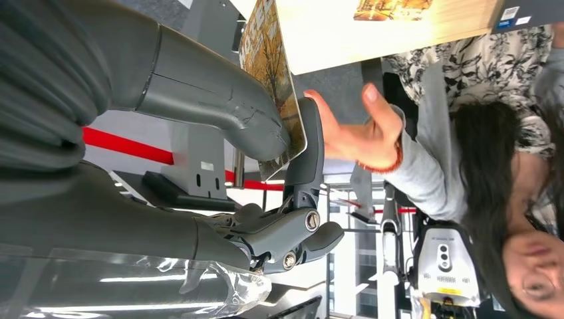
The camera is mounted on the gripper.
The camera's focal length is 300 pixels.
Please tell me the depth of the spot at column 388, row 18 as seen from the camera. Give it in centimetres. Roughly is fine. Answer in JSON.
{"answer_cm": 50}
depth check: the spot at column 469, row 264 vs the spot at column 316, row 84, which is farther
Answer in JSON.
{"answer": "spot at column 316, row 84"}
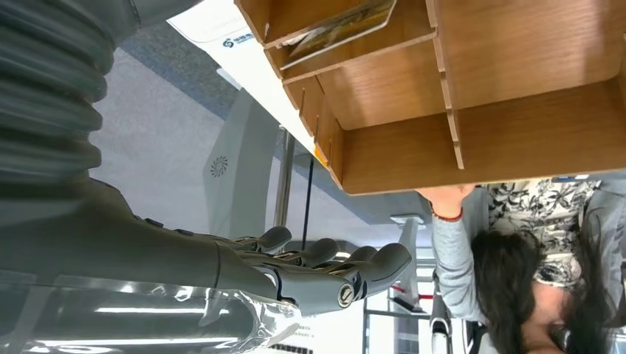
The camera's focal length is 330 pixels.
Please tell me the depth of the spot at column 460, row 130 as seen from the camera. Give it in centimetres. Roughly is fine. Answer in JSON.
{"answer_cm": 24}
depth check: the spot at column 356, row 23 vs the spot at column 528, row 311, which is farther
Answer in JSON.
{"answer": "spot at column 528, row 311"}
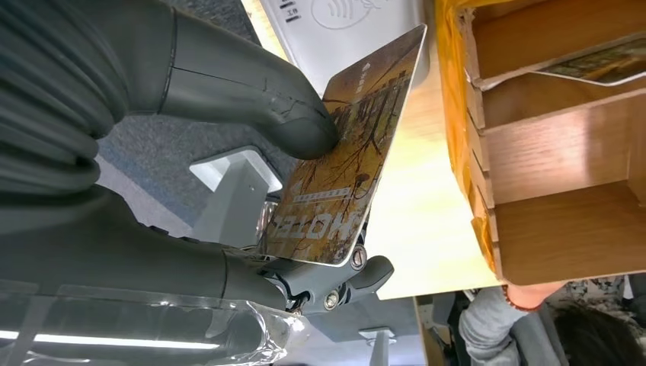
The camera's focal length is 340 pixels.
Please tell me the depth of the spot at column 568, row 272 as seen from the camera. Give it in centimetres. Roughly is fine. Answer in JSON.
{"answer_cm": 21}
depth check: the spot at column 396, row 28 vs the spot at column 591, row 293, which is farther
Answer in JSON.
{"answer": "spot at column 591, row 293"}
